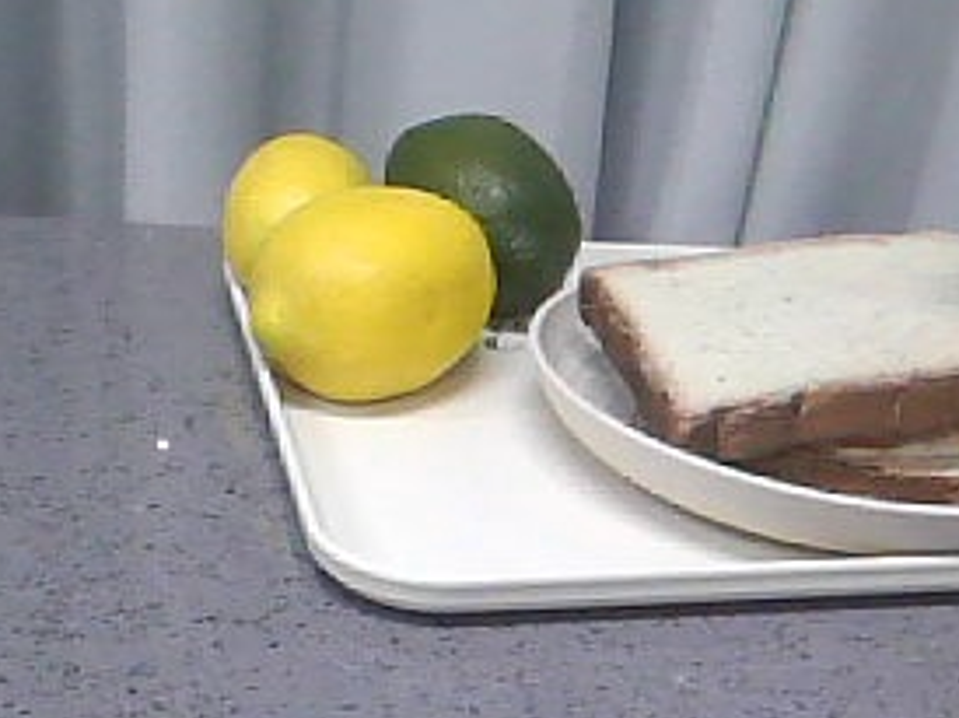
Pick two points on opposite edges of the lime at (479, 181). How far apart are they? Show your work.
Physical span ~ 7.2 cm
Endpoints: (436, 121), (556, 288)
Span in the image = sqrt((556 - 436)**2 + (288 - 121)**2) = 206 px
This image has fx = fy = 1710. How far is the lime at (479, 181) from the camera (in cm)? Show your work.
Distance from the camera = focal length * physical span / span in the image = 1710 * 7.2 / 206 = 59.8 cm
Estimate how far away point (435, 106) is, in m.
0.701
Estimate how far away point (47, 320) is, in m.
0.565
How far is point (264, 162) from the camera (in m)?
0.576
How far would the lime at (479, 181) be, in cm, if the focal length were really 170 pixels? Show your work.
Distance from the camera = focal length * physical span / span in the image = 170 * 7.2 / 206 = 5.9 cm
